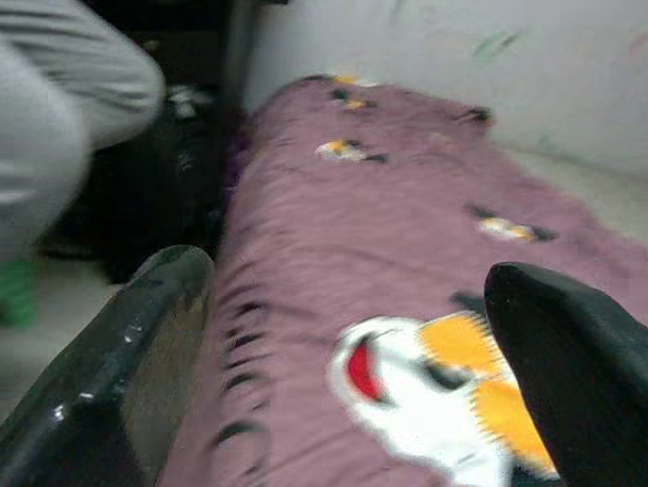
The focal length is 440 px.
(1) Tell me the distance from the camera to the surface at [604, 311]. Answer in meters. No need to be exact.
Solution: 0.07 m
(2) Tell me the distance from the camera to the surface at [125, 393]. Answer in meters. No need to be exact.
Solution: 0.06 m
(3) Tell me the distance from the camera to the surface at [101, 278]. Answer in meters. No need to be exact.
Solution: 1.00 m
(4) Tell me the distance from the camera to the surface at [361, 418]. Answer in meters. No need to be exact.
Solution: 0.28 m
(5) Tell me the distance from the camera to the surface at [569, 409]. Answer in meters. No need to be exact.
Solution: 0.07 m
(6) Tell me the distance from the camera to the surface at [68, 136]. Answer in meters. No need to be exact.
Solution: 0.42 m
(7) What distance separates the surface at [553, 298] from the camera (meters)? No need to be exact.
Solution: 0.08 m
